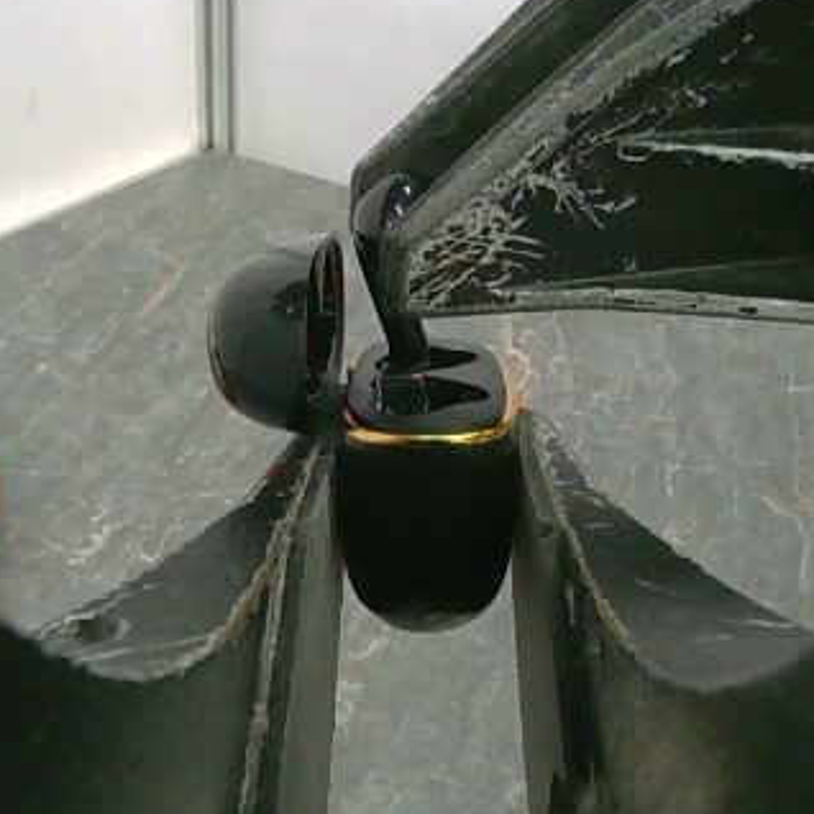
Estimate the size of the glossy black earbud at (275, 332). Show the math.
Real size ~ 2.2 cm
Edges: (275, 249), (275, 426)
Apparent size = 426 - 249 = 177 px
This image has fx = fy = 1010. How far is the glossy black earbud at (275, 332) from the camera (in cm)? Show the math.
Depth = focal length * real size / apparent size = 1010 * 2.2 / 177 = 12.6 cm
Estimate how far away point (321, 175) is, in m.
0.975
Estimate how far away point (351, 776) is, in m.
0.393
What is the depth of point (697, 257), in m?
0.149
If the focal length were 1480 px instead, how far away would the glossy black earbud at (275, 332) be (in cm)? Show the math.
Depth = focal length * real size / apparent size = 1480 * 2.2 / 177 = 18.4 cm
